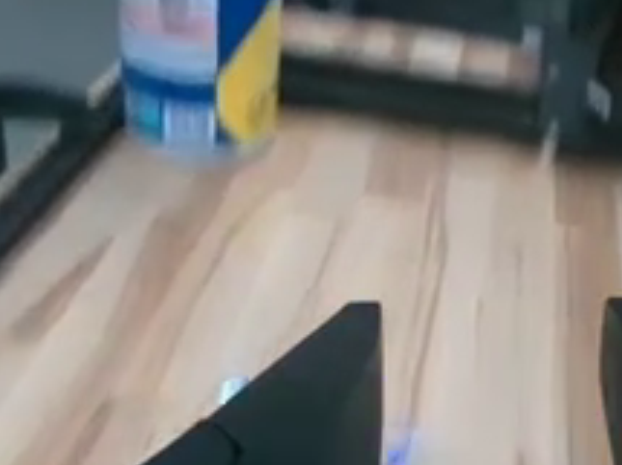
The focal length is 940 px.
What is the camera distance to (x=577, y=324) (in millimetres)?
536

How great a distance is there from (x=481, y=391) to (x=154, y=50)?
0.995 ft

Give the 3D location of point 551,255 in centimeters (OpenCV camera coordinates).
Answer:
(15.4, 1.5, 59.0)

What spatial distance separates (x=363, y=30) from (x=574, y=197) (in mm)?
306

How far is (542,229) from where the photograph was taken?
24.20 inches

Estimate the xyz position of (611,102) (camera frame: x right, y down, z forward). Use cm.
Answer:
(22.7, -9.8, 68.1)

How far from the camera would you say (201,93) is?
625mm

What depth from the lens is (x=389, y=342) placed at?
0.518 meters

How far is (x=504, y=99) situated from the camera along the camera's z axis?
0.736m

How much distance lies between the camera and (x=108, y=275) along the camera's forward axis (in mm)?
554

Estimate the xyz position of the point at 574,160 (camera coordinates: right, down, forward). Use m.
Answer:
(0.201, -0.055, 0.695)

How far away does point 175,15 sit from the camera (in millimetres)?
594

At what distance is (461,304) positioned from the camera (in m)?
0.547

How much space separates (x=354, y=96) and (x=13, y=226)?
27.8 centimetres

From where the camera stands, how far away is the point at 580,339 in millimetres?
524

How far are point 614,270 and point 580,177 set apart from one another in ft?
0.377
